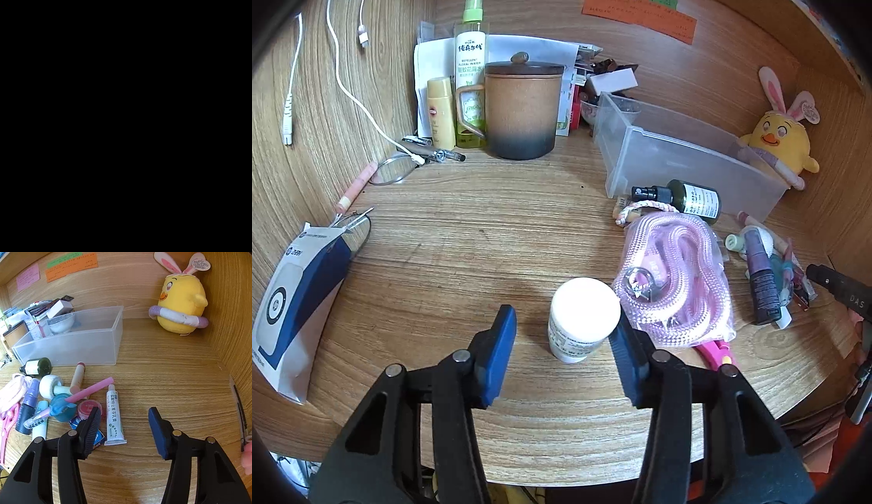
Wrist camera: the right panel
**Question:** Tell me how far into the scene pixel <599, 231> sits, measured from the camera. A rough figure will do. Use a full sentence.
**Answer:** Pixel <599, 231> sits 198mm from the camera.

**Question:** How far into the scene is pixel <567, 155>, counting from the camera? A rough figure will do. Use a full sentence.
**Answer:** From the viewpoint of this photo, pixel <567, 155> is 286mm away.

**Question:** How far away does pixel <424, 334> sit from the point where this was shot? A rough figure will do. Use a full sentence.
**Answer:** The camera sees pixel <424, 334> at a depth of 122mm.

**Question:** What's the 3D distance the small white jar at <583, 318> to pixel <599, 231>? A rough figure will do. Use a full sentence.
**Answer:** A straight line from the small white jar at <583, 318> to pixel <599, 231> would be 117mm long.

**Question:** Find the distance between the dark green spray bottle at <682, 196> and the camera. A rough figure will do. Use a full sentence.
**Answer:** The dark green spray bottle at <682, 196> lies at roughly 193mm from the camera.

